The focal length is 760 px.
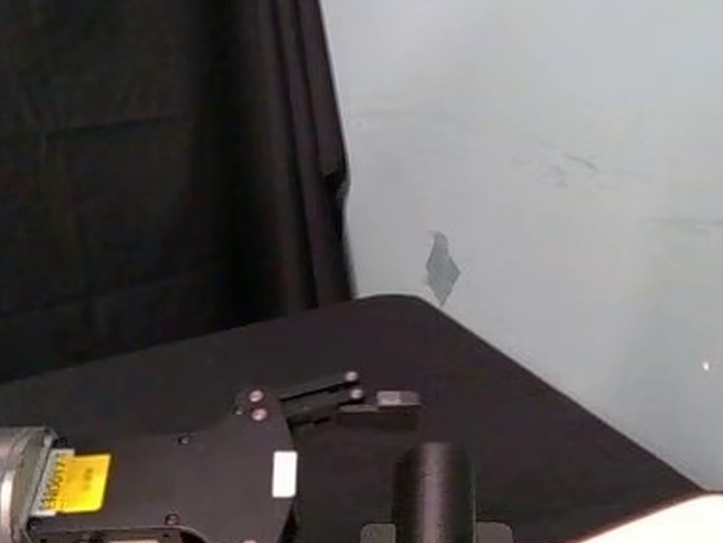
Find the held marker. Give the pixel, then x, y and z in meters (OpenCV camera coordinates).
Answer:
[438, 511], at (0.015, 0.048, 0.149)

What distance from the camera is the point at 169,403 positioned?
0.626 meters

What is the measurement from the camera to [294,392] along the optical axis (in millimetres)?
315

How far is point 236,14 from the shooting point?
2.902 feet

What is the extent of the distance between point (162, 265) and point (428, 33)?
0.455 meters

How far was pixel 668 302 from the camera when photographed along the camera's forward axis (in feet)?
1.508

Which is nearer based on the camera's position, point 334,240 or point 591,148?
point 591,148

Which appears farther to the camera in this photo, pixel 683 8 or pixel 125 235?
pixel 125 235

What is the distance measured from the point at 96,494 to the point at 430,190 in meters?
0.503

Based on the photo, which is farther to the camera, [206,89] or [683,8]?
[206,89]

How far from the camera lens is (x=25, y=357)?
0.891 m

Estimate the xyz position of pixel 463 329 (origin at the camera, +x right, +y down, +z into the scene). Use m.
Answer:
(0.096, 0.054, 0.704)

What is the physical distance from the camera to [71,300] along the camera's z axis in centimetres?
90.0

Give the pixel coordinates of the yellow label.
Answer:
[81, 474]

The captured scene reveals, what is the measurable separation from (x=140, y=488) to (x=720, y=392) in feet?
1.087

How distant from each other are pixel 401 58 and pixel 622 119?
30.7 cm

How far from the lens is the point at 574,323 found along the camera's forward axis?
0.553m

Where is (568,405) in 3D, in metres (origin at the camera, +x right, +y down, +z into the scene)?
(0.155, 0.100, 0.552)

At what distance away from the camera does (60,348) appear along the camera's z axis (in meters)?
0.905
